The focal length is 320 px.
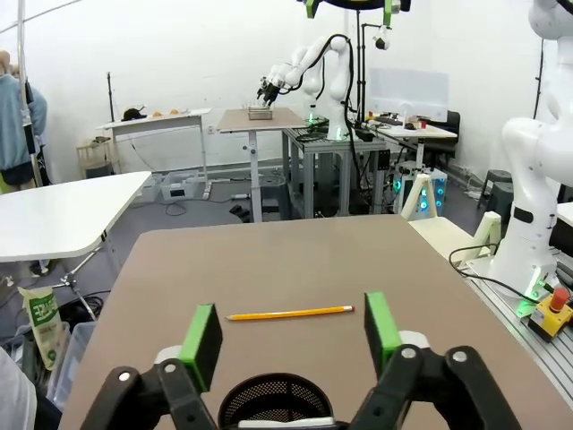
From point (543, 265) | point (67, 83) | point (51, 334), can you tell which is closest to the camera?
point (543, 265)

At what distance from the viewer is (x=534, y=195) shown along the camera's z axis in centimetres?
54.8

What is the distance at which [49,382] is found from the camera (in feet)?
3.436

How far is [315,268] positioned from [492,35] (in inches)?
132.60

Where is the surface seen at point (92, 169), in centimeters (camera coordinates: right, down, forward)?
(-213.8, -56.5, 309.0)

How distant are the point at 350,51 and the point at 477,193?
7.560ft

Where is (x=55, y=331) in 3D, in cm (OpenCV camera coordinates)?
(-115.0, 54.1, 125.0)

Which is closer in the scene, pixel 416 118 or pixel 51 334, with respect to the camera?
pixel 51 334

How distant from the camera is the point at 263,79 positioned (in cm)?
239.3

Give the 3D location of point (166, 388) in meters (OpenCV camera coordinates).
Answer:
(-0.039, 0.053, 0.090)

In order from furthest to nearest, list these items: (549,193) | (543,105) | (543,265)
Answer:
(543,105)
(543,265)
(549,193)

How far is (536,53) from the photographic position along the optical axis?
195.1 cm

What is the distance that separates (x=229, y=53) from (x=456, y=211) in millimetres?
3003

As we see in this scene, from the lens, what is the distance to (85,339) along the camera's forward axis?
1421 millimetres

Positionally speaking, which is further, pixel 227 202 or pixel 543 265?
pixel 227 202

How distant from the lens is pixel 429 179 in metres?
1.176

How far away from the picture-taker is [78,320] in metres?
1.638

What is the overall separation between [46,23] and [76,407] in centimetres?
450.8

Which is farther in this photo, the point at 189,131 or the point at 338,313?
the point at 189,131

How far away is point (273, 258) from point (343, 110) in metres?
1.886

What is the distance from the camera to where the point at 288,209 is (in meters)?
2.575

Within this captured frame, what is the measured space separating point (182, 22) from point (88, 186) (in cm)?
304.2

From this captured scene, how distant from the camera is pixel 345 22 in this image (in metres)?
3.394
